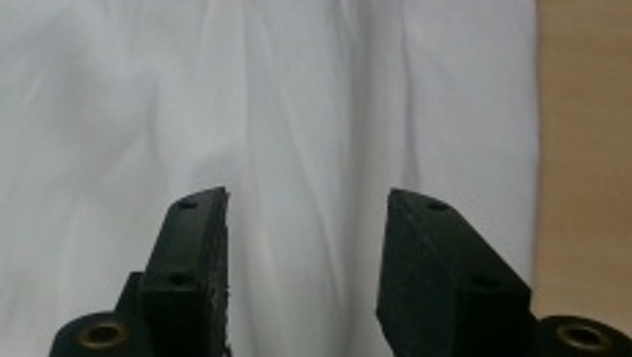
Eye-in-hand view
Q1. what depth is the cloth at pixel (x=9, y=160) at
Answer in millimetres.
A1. Its depth is about 232 millimetres.

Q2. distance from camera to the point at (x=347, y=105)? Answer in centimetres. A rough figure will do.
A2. About 23 centimetres from the camera.

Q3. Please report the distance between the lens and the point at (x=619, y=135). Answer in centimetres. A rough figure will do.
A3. Maybe 21 centimetres.

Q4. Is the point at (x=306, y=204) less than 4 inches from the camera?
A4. no

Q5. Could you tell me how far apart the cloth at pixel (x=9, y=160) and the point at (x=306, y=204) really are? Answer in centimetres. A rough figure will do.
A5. 13 centimetres

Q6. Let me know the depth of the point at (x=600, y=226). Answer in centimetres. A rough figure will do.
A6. The point at (x=600, y=226) sits about 19 centimetres away.

